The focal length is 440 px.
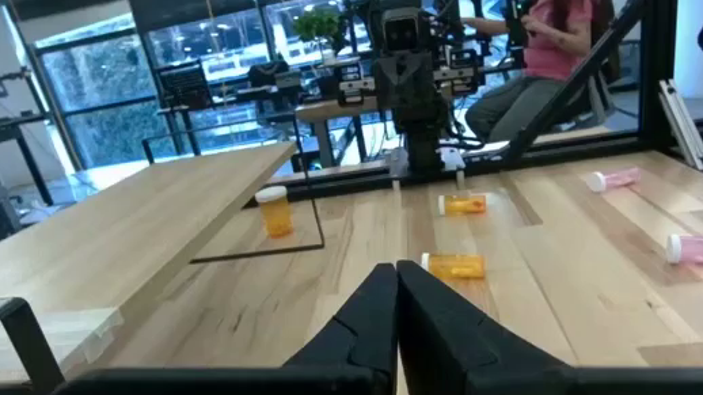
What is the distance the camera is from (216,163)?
1.591 feet

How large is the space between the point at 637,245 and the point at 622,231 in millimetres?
35

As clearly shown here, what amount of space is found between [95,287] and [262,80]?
4.403 m

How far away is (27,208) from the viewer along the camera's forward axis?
3788 millimetres

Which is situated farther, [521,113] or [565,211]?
[521,113]

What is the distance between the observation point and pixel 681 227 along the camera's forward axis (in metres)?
0.467

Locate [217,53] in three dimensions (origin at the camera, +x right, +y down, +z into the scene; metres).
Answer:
(-1.310, -1.407, 4.312)

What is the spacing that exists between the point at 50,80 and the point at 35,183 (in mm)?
1158

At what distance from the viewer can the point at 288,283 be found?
0.510m

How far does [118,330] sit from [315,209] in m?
0.477

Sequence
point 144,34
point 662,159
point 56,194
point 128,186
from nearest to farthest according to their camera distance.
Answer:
point 128,186 → point 662,159 → point 56,194 → point 144,34

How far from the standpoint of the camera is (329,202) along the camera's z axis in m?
0.749

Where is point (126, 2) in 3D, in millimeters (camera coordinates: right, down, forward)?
(-2191, -1904, 4279)

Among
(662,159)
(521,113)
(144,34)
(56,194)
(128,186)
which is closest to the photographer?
(128,186)

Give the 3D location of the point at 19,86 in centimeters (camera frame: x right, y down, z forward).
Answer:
(-289.2, -96.9, 380.5)

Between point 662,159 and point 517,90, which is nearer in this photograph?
point 662,159

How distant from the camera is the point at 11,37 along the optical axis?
13.307 feet

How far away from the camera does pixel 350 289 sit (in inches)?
18.56

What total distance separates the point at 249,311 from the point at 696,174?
608 millimetres

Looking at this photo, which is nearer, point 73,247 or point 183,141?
point 73,247

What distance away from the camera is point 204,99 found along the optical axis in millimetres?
4320

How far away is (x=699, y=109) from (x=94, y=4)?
17.544 feet

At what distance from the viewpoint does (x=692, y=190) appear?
546mm
